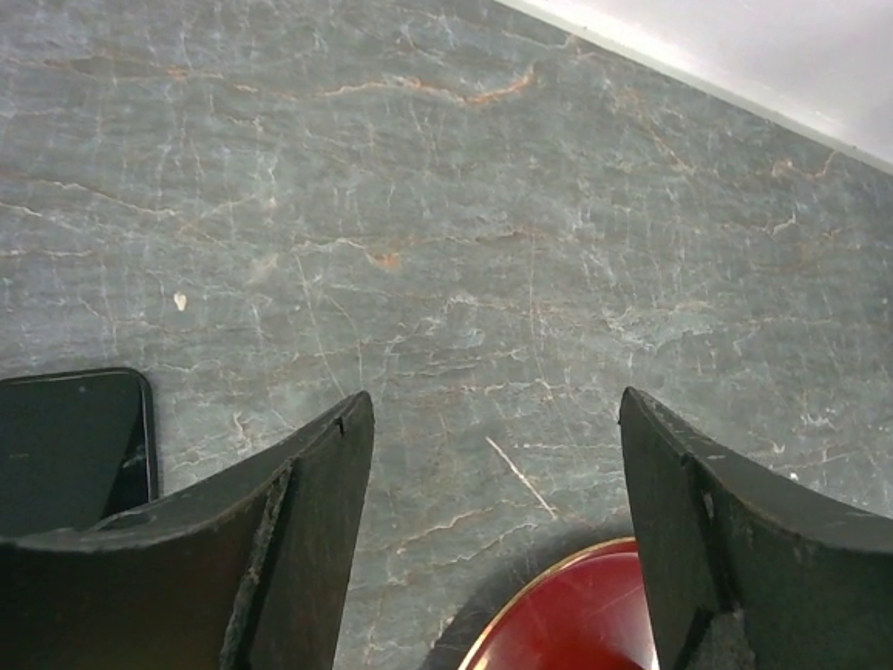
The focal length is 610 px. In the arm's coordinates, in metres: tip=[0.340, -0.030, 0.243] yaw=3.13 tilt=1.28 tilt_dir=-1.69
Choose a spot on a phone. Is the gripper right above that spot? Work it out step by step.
Phone: pixel (78, 429)
Where the gripper would land: (359, 501)
Gap right in the image ≈ -0.146 m
Gap up in the image ≈ 0.028 m
Image right, in the arm's axes = (cos(yaw), sin(yaw)) = (cos(3.13), sin(3.13)) = (-1.000, 0.012)
Image up, in the arm's axes = (-sin(yaw), cos(yaw)) = (-0.012, -1.000)
Move = gap right × image right + gap up × image up = -0.146 × (-1.000, 0.012) + 0.028 × (-0.012, -1.000) = (0.146, -0.030) m
Goal = tip + move = (0.340, -0.030) + (0.146, -0.030) = (0.486, -0.060) m
Length of the move = √(0.146² + (-0.030)²) = 0.149 m
Lined up (within 0.02 m)? 0.149 ≥ 0.02, so no
